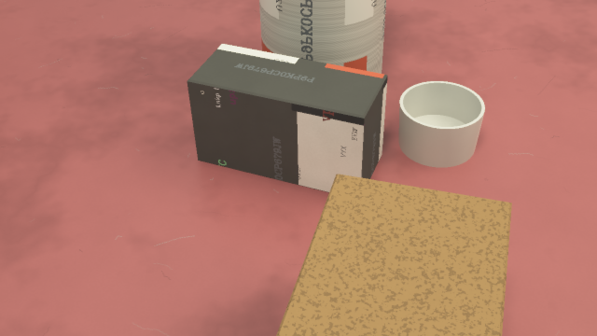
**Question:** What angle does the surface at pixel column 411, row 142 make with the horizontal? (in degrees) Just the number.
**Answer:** 86

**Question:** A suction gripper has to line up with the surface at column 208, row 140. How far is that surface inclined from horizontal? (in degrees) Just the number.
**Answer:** 90

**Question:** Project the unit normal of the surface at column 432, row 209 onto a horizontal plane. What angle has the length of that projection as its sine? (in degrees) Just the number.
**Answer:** 0

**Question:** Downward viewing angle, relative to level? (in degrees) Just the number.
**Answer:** 40

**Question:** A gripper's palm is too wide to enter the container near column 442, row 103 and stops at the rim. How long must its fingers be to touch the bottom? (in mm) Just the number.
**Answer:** 19

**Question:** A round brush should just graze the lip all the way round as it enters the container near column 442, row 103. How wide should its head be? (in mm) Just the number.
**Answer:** 37

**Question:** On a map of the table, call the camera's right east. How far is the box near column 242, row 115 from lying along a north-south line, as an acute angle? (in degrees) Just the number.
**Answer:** 68

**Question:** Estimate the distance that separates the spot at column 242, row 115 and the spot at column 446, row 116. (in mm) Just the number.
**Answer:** 112

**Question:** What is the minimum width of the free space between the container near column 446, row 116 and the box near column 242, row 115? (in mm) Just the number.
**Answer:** 10

